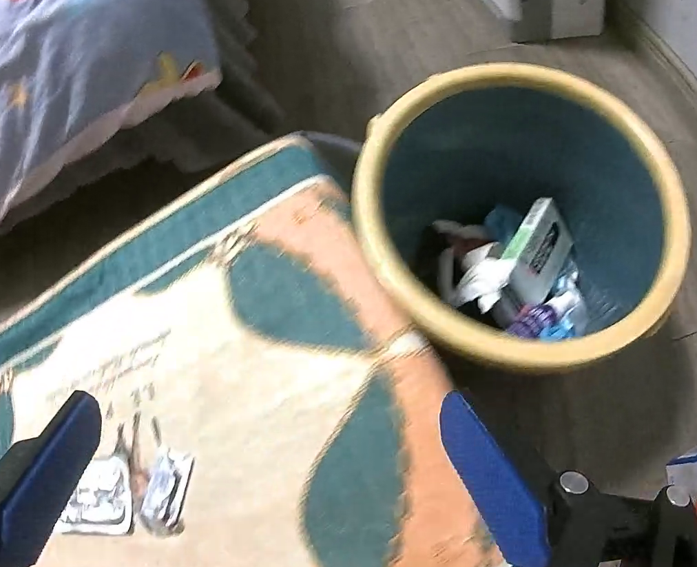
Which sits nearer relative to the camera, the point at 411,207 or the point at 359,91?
the point at 411,207

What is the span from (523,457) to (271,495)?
0.225m

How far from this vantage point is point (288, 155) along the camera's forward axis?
37.5cm

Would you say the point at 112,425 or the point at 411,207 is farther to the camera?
the point at 411,207

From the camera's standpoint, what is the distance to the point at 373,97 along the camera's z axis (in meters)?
0.718

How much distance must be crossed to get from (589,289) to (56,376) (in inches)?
23.02

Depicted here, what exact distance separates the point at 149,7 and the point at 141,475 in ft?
1.413

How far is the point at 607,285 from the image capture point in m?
0.387

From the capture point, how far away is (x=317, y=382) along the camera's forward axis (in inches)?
11.24

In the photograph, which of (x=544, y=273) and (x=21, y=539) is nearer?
(x=21, y=539)

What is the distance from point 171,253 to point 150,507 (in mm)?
227

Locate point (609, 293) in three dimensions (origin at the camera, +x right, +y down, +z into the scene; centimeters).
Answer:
(27.5, 1.1, 38.1)

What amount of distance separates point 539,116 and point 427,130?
113 millimetres

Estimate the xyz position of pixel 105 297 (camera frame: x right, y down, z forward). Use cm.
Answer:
(-23.9, 1.5, 37.0)

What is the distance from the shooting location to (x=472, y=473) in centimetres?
9.6

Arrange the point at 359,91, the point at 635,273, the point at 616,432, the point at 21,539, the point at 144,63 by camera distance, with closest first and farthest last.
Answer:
the point at 21,539 < the point at 635,273 < the point at 144,63 < the point at 616,432 < the point at 359,91

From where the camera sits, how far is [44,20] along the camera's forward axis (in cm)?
30.8

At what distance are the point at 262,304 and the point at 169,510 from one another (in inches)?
7.03

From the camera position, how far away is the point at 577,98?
304mm

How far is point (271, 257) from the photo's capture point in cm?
33.7

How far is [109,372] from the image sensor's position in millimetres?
334

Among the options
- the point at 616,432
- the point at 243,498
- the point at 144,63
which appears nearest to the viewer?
the point at 243,498

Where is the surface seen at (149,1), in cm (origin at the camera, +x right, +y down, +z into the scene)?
(-17.9, -27.8, 31.2)
